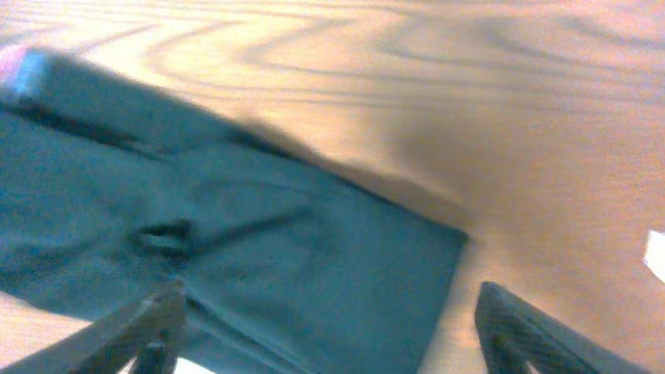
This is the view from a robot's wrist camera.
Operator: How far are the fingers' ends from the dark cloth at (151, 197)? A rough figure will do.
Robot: 25 centimeters
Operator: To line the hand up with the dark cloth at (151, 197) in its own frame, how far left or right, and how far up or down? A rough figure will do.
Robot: 16 centimeters to the left, then 6 centimeters down
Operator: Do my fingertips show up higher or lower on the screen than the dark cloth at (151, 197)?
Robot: lower
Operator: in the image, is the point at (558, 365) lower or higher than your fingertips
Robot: lower
